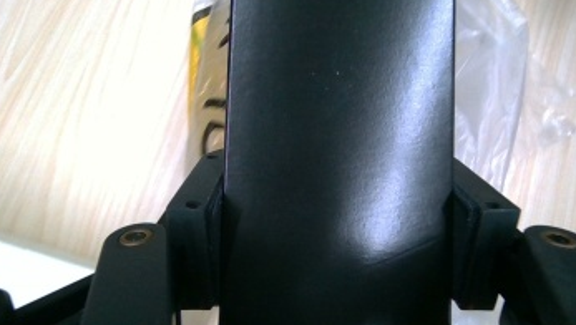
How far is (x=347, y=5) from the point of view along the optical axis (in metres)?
0.090

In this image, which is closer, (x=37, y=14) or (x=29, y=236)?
(x=29, y=236)

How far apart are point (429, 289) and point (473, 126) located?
0.671ft

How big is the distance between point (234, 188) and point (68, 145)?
0.225m

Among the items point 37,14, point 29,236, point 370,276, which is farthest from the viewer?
point 37,14

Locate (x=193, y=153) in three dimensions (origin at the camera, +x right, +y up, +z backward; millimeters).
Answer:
(-66, 6, -257)

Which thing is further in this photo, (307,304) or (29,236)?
(29,236)

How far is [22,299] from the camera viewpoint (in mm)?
236

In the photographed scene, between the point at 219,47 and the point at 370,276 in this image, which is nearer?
the point at 370,276

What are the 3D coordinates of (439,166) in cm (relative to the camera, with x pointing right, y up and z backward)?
(3.7, -0.1, -8.6)

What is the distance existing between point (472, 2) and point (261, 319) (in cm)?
29.2

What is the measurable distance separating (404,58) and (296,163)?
0.121 ft

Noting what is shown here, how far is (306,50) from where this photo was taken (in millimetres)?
90

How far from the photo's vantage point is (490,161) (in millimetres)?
246

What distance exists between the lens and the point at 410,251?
8.4 centimetres

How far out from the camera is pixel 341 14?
90 mm

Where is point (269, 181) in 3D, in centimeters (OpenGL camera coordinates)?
(-0.4, -0.5, -8.8)

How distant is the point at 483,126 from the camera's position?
0.252m

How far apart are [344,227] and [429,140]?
0.030 metres

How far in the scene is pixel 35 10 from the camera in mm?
289

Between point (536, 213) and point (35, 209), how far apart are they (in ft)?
1.124

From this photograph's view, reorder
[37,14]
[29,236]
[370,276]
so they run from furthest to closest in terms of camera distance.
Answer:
[37,14] → [29,236] → [370,276]

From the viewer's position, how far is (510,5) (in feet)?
0.903
